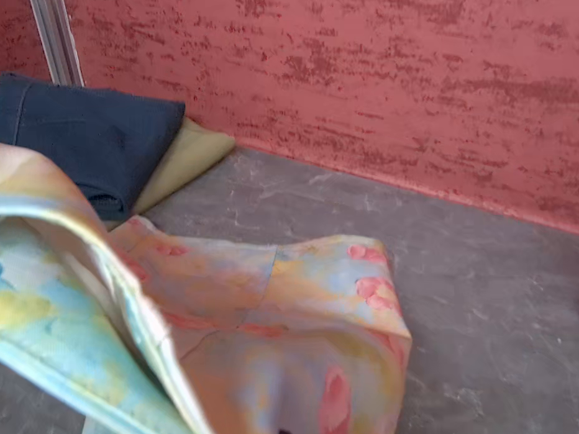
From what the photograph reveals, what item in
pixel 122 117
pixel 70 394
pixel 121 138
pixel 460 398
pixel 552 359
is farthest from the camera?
pixel 122 117

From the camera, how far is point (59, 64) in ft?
2.18

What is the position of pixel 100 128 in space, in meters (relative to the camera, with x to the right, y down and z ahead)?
(-0.212, -0.092, 0.451)

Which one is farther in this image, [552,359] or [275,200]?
[275,200]

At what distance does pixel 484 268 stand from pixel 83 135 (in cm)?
43.1

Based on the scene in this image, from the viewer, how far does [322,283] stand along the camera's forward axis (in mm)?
375

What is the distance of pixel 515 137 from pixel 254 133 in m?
0.32

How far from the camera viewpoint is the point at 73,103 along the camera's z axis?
1.575 ft

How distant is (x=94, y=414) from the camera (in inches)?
3.37

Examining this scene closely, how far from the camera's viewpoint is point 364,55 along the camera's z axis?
19.06 inches

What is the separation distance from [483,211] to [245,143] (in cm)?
32.8

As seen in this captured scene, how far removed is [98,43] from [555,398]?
70.5 cm

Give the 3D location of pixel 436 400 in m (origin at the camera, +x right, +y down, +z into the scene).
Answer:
(0.103, 0.122, 0.306)

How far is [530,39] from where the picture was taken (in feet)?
1.36

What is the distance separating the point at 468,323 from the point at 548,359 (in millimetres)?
59

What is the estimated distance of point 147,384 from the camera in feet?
0.30

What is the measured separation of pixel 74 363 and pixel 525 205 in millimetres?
517

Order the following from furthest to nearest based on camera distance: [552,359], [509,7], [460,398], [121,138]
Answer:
[121,138]
[509,7]
[552,359]
[460,398]

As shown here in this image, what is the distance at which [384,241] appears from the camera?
0.44 metres

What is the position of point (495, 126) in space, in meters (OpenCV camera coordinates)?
(0.217, -0.090, 0.467)

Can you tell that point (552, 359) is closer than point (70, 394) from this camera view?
No

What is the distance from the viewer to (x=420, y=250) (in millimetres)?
432
